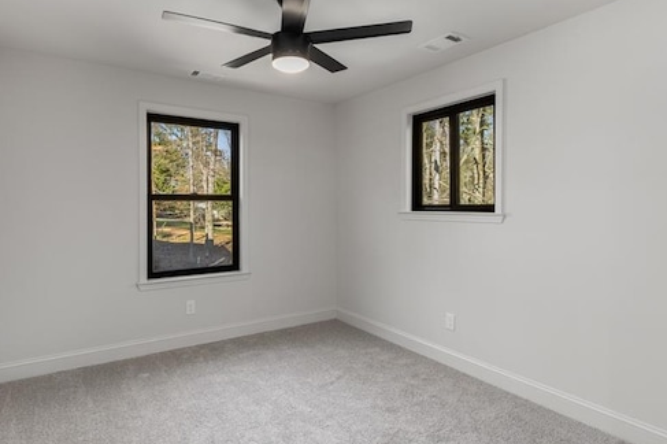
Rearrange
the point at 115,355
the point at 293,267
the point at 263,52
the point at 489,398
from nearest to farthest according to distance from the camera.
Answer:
the point at 263,52, the point at 489,398, the point at 115,355, the point at 293,267

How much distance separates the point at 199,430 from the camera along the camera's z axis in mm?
2483

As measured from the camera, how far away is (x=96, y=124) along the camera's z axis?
134 inches

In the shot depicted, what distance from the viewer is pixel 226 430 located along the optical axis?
2491 mm

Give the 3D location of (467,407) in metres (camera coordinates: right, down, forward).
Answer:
(0.83, 1.15, 2.83)

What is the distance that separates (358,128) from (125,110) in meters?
2.16

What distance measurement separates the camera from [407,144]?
3903 mm

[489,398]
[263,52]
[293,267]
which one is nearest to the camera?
[263,52]

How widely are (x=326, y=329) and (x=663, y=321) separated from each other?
2.80m

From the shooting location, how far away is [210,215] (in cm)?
413

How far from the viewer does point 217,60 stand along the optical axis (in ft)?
11.0

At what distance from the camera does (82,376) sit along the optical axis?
3.21 metres

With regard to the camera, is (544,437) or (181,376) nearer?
(544,437)

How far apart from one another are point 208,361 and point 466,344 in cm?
201

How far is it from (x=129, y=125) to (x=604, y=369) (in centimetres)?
373

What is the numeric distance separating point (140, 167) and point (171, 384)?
5.70 ft

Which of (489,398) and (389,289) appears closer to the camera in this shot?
(489,398)

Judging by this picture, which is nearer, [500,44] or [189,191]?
[500,44]

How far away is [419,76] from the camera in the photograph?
3.73 meters

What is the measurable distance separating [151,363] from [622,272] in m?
3.28

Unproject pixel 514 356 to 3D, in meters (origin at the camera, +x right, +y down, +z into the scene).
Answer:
(1.22, 0.91, 3.08)

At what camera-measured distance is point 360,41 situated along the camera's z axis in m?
3.00

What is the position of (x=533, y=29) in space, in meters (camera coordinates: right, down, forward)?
(1.27, -1.23, 2.82)
